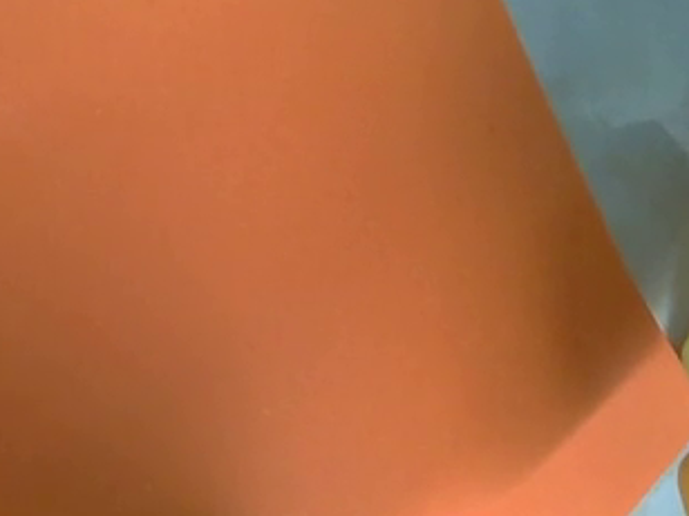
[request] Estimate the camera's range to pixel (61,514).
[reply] about 8.9 centimeters
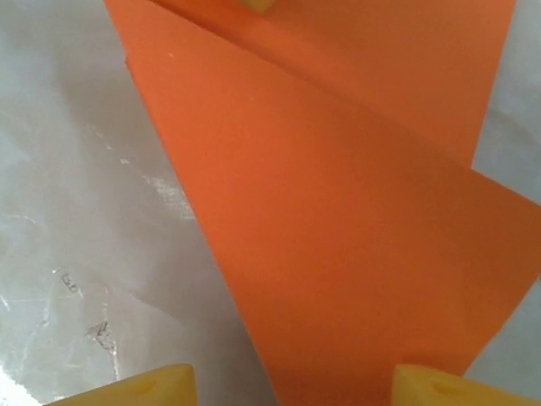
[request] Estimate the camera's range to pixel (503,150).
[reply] about 13.6 centimeters
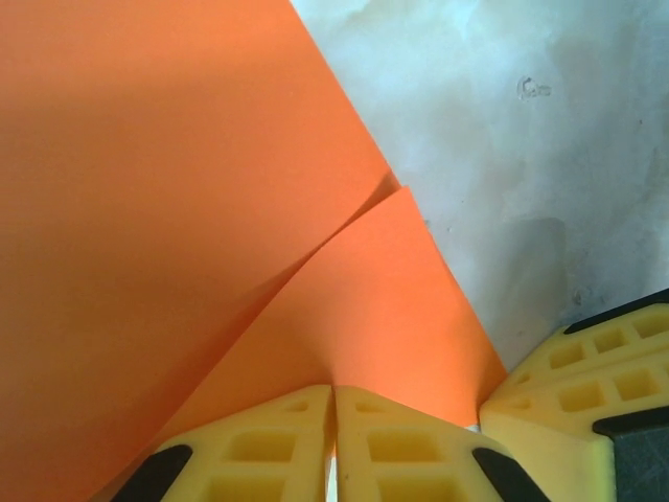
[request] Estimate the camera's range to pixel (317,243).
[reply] about 8.6 centimeters
